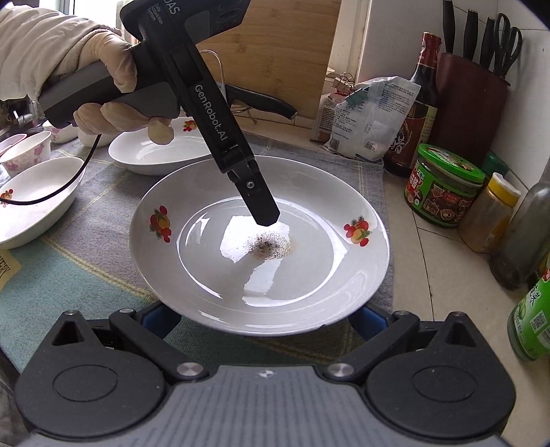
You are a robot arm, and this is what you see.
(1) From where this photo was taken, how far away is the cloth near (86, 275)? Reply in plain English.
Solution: 17.6 cm.
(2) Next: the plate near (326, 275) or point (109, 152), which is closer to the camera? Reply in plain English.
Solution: The plate near (326, 275), by the look of it.
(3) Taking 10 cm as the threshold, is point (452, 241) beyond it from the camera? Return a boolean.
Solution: true
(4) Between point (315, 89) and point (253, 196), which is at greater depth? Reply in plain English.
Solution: Point (315, 89) is more distant.
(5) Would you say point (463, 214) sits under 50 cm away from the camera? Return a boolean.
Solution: true
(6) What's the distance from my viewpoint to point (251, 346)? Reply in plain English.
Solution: Somewhere near 15.3 cm.
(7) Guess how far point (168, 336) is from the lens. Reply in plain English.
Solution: 15.0 cm.
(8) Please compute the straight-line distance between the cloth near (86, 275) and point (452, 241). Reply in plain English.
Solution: It comes to 39.2 cm.
